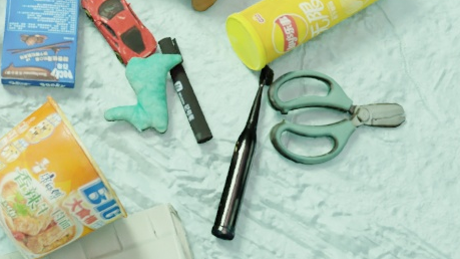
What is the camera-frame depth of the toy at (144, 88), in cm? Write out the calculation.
Edges: (157, 53), (140, 131)
Actual span parallel to the image plane ≈ 9.1 cm
Span in pixels = sqrt((157 - 140)^2 + (131 - 53)^2) = 80 px
Focal length ≈ 920 px
Distance = focal length * actual span / span in pixels = 920 * 9.1 / 80 = 104.7 cm
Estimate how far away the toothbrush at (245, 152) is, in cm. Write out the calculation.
Edges: (264, 66), (221, 239)
Actual span parallel to the image plane ≈ 20.2 cm
Span in pixels = sqrt((264 - 221)^2 + (239 - 66)^2) = 178 px
Distance = focal length * actual span / span in pixels = 920 * 20.2 / 178 = 104.4 cm
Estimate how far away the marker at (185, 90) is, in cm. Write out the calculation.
Edges: (164, 38), (205, 142)
Actual span parallel to the image plane ≈ 13.0 cm
Span in pixels = sqrt((205 - 164)^2 + (142 - 38)^2) = 112 px
Distance = focal length * actual span / span in pixels = 920 * 13.0 / 112 = 106.8 cm
